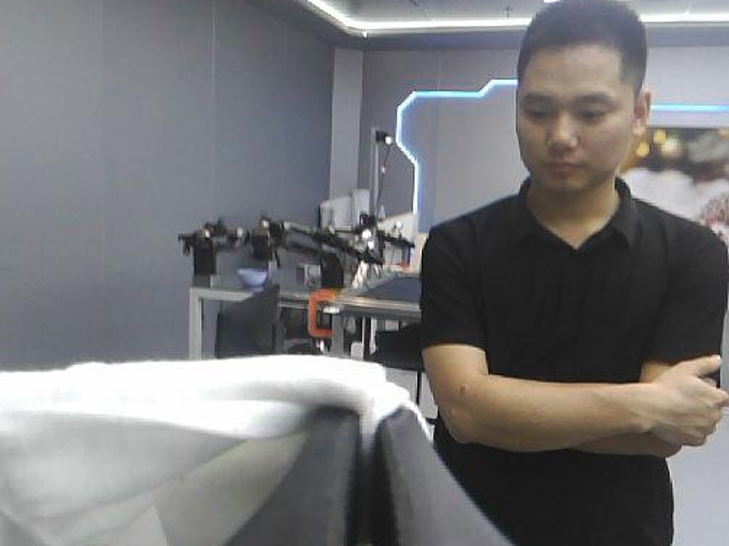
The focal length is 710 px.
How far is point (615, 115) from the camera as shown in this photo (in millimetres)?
876

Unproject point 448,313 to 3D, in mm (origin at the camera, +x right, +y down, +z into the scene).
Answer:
(124, 60, 1060)

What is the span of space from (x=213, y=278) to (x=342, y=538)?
356.6 cm

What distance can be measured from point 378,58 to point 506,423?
4.293 metres

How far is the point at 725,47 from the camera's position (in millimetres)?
3984

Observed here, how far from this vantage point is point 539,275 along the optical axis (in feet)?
3.356

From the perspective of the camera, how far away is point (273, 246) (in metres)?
3.794

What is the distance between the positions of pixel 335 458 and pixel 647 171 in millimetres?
4339

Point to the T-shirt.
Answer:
(115, 419)

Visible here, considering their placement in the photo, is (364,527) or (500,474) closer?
(364,527)

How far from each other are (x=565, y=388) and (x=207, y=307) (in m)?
2.777

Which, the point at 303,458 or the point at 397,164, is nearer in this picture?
the point at 303,458

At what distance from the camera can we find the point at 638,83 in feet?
2.899

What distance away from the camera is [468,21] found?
454.0cm

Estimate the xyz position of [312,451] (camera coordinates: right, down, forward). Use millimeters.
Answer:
(-7, 25, 100)

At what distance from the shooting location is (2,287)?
2.824 metres

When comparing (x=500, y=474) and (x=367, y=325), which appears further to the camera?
(x=367, y=325)

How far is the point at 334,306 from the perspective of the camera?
3.336m
